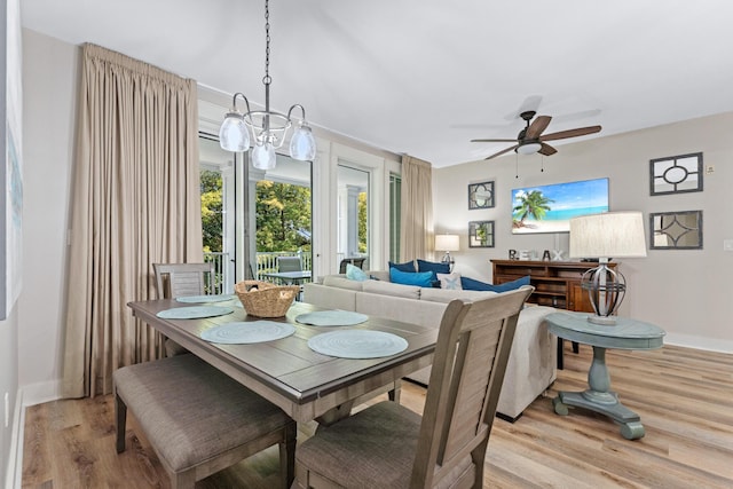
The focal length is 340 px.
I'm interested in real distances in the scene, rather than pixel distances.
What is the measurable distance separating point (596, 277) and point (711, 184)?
2835 mm

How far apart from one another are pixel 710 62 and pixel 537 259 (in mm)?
2762

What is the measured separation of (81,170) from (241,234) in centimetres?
148

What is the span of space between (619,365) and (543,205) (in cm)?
244

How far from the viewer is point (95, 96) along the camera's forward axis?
2512mm

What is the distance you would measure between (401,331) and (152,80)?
9.50 ft

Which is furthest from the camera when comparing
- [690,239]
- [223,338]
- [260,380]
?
[690,239]

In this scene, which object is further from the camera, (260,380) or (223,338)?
(223,338)

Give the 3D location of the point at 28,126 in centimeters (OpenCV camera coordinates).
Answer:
(-232, -81, 234)

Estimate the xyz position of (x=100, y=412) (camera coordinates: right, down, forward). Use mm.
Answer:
(-1753, 1108, 2240)

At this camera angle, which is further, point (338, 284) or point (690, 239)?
point (690, 239)

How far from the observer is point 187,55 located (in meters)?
2.67

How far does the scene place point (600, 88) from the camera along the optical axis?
3.15 meters

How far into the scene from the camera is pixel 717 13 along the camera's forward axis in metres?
2.16

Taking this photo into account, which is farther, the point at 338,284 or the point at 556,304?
the point at 556,304

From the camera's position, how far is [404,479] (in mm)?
936

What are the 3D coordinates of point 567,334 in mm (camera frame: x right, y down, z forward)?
(1252, 563, 2119)

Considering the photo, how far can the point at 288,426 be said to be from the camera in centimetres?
131

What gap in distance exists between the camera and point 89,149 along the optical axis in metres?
2.50

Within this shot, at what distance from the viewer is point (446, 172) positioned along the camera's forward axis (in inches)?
240

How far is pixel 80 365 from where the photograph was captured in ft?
7.98

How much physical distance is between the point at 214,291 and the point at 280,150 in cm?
185

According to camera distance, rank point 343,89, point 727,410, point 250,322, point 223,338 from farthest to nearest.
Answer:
point 343,89, point 727,410, point 250,322, point 223,338
